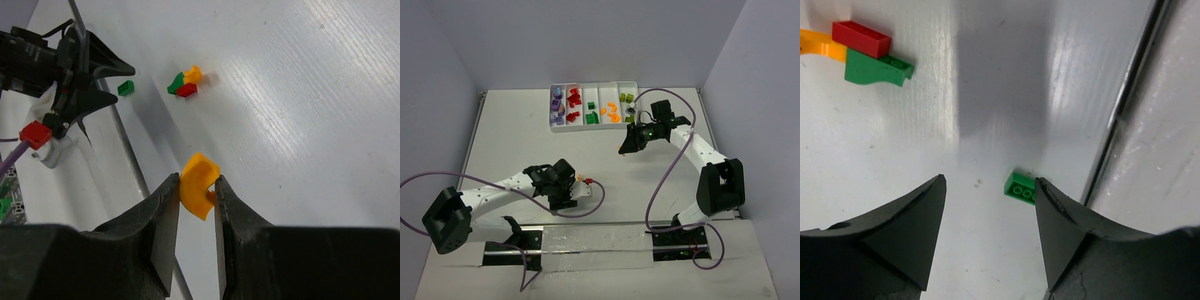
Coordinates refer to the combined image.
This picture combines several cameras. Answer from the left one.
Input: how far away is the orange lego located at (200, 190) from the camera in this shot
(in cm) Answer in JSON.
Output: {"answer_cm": 14.0}
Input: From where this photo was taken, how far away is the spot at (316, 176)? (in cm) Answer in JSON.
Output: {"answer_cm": 25.5}
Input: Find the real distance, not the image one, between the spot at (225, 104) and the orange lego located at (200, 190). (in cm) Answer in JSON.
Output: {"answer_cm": 20.1}
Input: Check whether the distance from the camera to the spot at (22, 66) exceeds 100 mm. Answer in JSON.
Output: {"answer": true}
